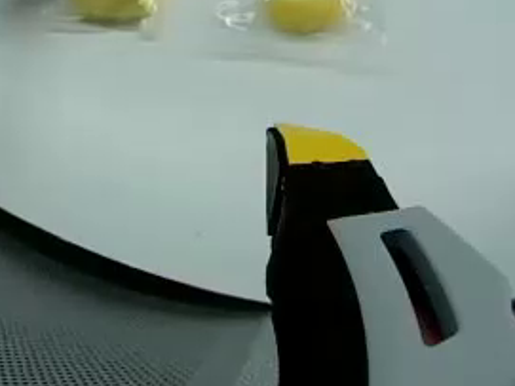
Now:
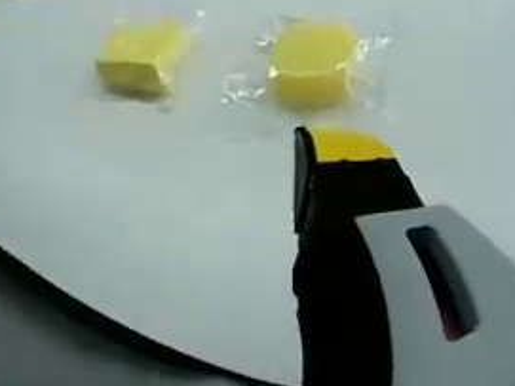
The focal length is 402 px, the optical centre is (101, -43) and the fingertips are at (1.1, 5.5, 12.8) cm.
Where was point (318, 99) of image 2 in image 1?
[315, 23]
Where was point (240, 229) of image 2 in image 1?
[245, 158]
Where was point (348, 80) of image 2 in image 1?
[344, 4]
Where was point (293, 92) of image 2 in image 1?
[287, 15]
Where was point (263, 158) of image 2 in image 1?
[262, 80]
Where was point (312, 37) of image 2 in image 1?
out of view
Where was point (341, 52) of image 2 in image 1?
out of view
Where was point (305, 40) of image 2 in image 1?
out of view
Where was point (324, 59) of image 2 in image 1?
out of view
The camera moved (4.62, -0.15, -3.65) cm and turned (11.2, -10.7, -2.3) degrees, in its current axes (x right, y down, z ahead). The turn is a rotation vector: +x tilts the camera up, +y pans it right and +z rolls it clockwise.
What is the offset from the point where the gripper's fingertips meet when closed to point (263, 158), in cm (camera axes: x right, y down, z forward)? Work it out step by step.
In image 1: (262, 80)
Lens distortion: large, but it has little effect on this depth
With the camera's turn undone = (262, 80) rotated by (-11.2, 10.7, 2.3) degrees = (370, 202)
Shift in x = 370 − 263 = 107 px
Pixels from centre = 370 − 101 = 269 px
Depth = (focal length × move right − pixels from centre × move ahead) / shift = (402 × 4.62 − 269 × (-3.65)) / 107 = (1857.24 − (-981.85)) / 107 = 2839.09 / 107 = 26.5 cm
Right of the camera ≈ 12.5 cm
Down from the camera ≈ 15.5 cm
From the fingertips = (right, down, depth) − fingertips = (12.5, 15.5, 26.5) − (1.1, 5.5, 12.8) = (11.4, 10.0, 13.7) cm
Between the fingers? no
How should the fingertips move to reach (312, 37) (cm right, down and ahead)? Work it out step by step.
In image 1: out of view, so can't triangulate
Depth ≈ 31.0 cm
Right of the camera ≈ 18.3 cm
Down from the camera ≈ 6.9 cm
From the fingertips = (right, down, depth) − fingertips = (18.3, 6.9, 31.0) − (1.1, 5.5, 12.8) = (17.2, 1.4, 18.2) cm
Between the fingers? no
